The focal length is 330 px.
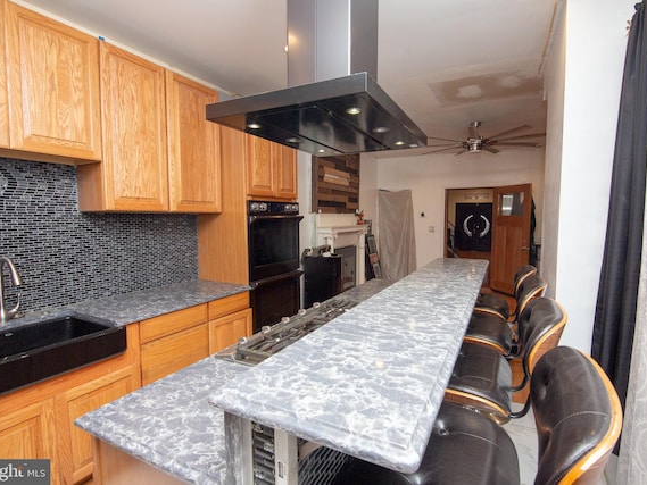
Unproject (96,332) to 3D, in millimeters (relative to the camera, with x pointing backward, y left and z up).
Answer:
(-1793, 1206, -478)

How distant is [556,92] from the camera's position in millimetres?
1970

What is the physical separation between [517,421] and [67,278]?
3.07m

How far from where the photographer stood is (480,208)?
276 inches

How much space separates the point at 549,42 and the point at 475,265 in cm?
158

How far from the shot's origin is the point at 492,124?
13.3 ft

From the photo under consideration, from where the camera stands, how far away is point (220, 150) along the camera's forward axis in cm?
271

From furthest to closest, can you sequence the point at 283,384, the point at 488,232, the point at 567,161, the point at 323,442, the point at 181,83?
the point at 488,232, the point at 181,83, the point at 567,161, the point at 283,384, the point at 323,442

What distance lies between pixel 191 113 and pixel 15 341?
174cm

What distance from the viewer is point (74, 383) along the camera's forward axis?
161cm

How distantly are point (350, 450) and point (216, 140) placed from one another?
2613 mm

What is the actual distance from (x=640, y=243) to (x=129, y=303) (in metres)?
2.76

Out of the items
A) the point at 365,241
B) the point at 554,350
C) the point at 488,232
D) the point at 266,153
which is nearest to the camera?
the point at 554,350

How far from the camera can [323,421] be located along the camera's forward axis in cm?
51

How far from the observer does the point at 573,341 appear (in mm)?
1747

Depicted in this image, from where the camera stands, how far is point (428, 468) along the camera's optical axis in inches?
32.0

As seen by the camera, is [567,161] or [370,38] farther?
[567,161]

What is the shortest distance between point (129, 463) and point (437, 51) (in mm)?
2734

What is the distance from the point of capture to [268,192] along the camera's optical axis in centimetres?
285

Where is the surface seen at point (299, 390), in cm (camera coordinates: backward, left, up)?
(-61, 4, -27)

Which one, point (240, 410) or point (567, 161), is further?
point (567, 161)

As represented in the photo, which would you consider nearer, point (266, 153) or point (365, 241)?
point (266, 153)

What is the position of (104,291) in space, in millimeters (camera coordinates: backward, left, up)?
(-2279, 1480, -331)
